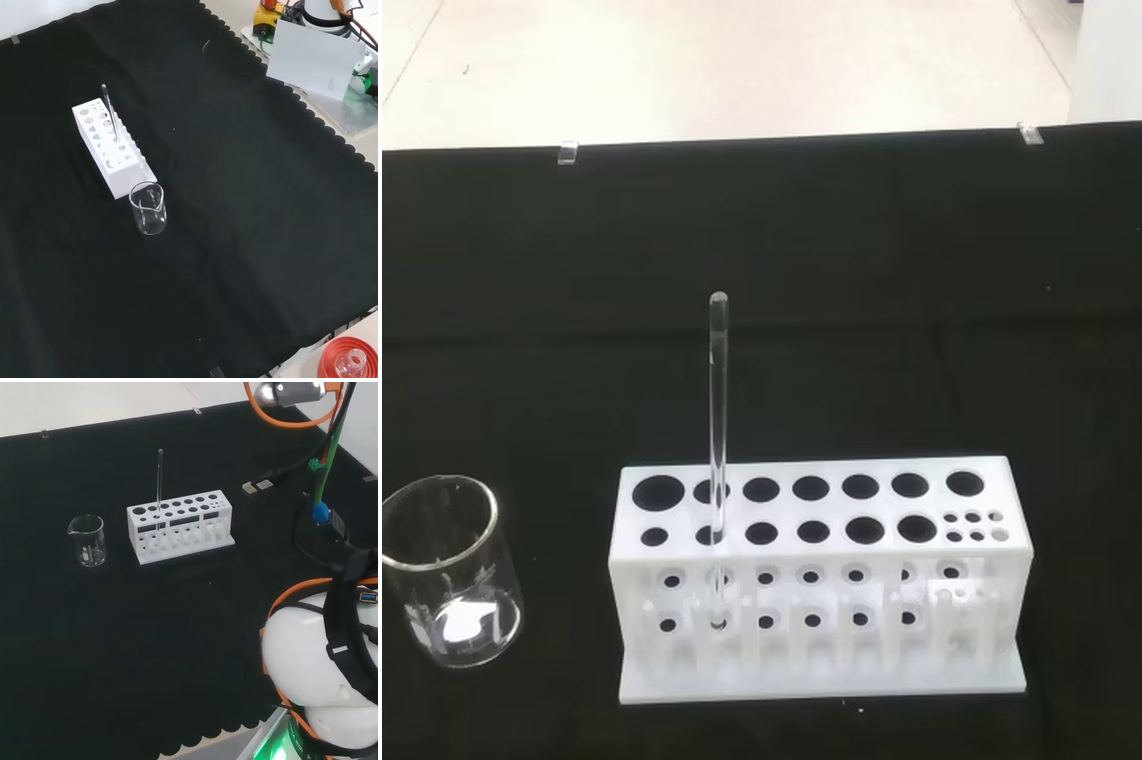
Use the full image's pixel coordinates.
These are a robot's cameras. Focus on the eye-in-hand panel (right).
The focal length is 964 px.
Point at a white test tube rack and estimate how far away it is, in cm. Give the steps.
Position in the image: (813, 594)
Edges: (612, 585), (1028, 572)
Apparent size = sqrt((1028 - 612)**2 + (585 - 572)**2) = 416 px
Physical size ~ 22.7 cm
Distance = focal length * physical size / apparent size = 964 * 22.7 / 416 = 52.6 cm
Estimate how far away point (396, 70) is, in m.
2.919
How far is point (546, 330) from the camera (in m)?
0.814
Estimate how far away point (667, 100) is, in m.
2.735
